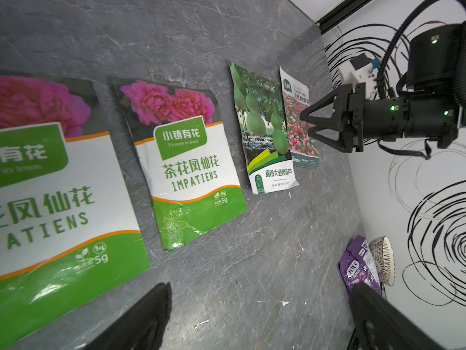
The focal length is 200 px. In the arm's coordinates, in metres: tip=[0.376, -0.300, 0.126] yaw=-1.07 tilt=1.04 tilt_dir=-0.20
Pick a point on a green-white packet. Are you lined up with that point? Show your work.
Green-white packet: at (42, 187)
Where the gripper would land, going straight down: (161, 262)
Gap right in the picture ≈ -0.081 m
Gap up in the picture ≈ 0.051 m
Picture right, in the arm's axes = (cos(yaw), sin(yaw)) = (cos(-1.07), sin(-1.07)) = (0.480, -0.877)
Picture up, in the arm's axes = (-sin(yaw), cos(yaw)) = (0.877, 0.480)
Move = gap right × picture right + gap up × picture up = -0.081 × (0.480, -0.877) + 0.051 × (0.877, 0.480) = (0.006, 0.096) m
Goal = tip + move = (0.376, -0.300) + (0.006, 0.096) = (0.382, -0.204) m
Length of the move = √(0.006² + 0.096²) = 0.096 m
Lined up (within 0.02 m)? 0.096 ≥ 0.02, so no
